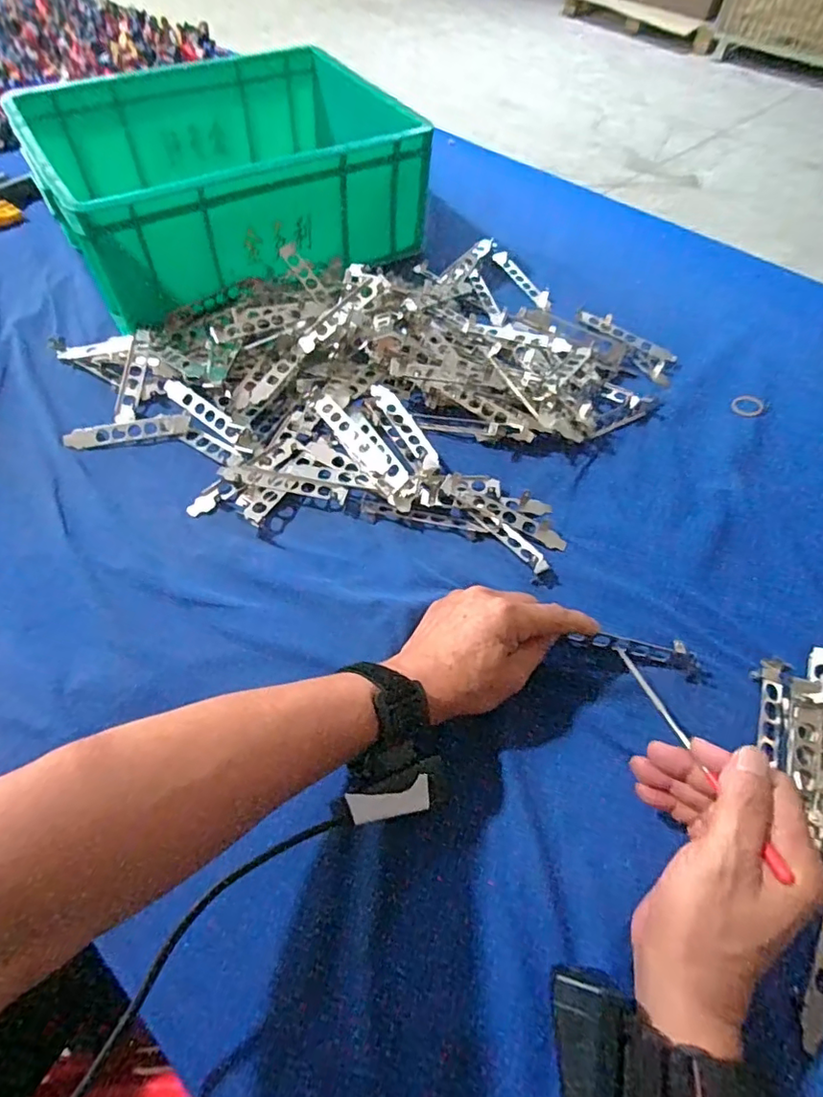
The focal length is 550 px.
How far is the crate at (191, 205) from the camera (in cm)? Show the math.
Edges: (53, 216), (421, 119)
Actual span ~ 47.2 cm
Apparent span = sqrt((421 - 53)**2 + (216 - 119)**2) = 381 px
Distance from the camera = focal length * actual span / apparent span = 550 * 47.2 / 381 = 68.1 cm
